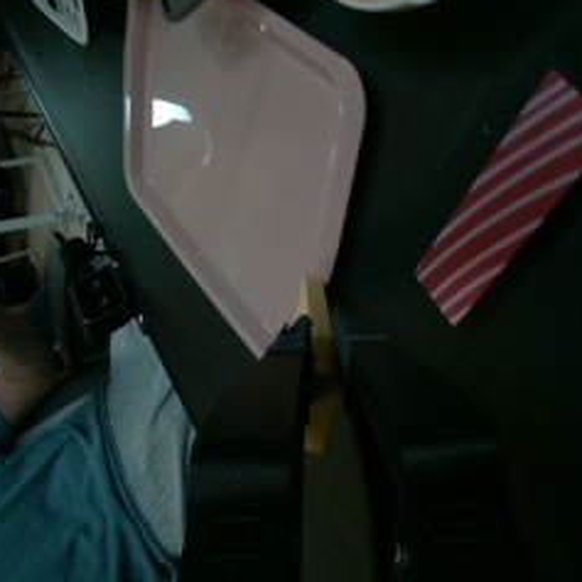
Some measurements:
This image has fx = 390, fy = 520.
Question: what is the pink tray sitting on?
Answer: the pink tray is on a dark tabletop.

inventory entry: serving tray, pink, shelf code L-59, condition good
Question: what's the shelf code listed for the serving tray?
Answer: the shelf code is L-59.

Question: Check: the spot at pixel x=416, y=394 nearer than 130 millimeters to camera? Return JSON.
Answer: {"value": true}

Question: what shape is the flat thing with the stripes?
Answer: a long rectangle

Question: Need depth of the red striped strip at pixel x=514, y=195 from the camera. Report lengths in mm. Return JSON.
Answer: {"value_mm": 132}

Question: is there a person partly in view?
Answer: yes, part of a person shows at the left edge.

